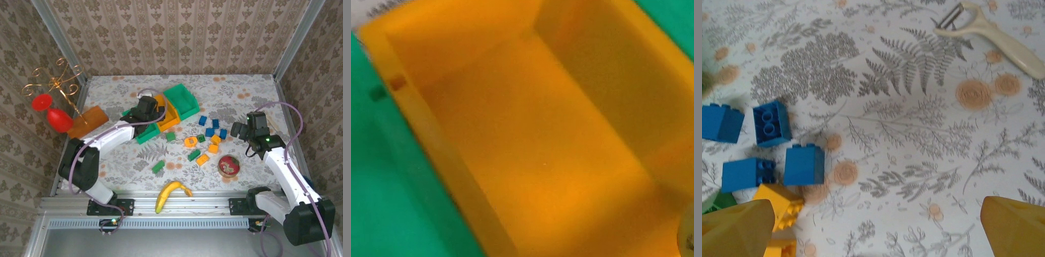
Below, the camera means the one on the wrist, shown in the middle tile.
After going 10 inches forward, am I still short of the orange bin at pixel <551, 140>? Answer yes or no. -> No.
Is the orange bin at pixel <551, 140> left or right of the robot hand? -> Right.
